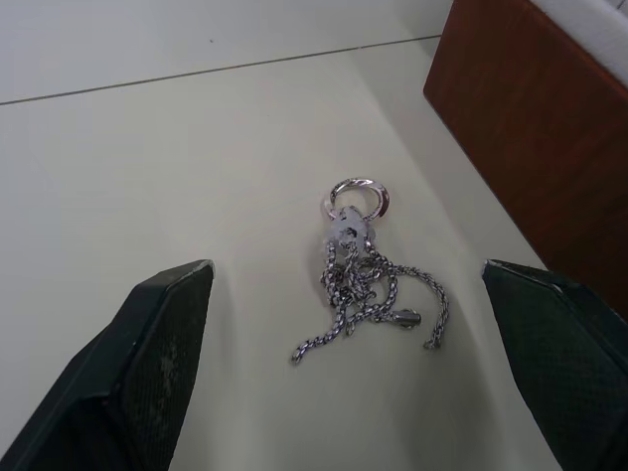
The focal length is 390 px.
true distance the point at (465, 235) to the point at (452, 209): 1.1 cm
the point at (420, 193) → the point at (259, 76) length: 8.6 cm
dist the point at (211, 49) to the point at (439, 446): 17.7 cm
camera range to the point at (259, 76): 16.7 cm
